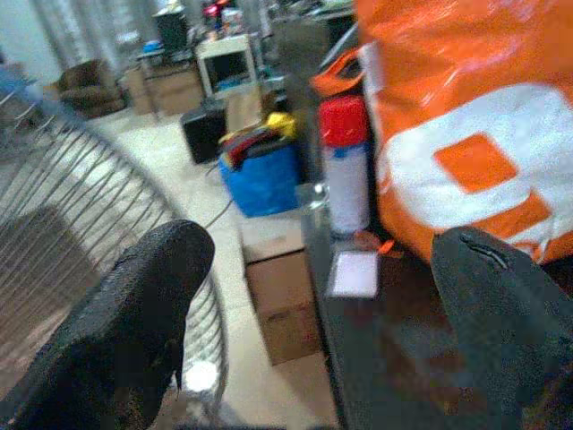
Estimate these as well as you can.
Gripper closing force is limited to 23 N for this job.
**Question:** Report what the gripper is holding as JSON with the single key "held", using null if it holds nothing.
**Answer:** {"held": null}

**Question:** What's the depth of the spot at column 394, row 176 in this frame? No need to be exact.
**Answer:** About 402 millimeters.

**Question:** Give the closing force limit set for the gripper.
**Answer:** 23 N

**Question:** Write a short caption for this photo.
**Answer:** Gripper in a cluttered room

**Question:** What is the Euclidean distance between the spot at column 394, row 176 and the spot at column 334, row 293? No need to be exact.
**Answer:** About 156 millimeters.

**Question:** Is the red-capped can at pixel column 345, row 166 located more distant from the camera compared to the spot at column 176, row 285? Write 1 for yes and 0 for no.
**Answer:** 1

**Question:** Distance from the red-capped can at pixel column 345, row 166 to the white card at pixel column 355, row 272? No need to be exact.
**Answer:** About 138 millimeters.

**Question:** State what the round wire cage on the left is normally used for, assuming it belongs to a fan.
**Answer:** Guarding the fan's blades

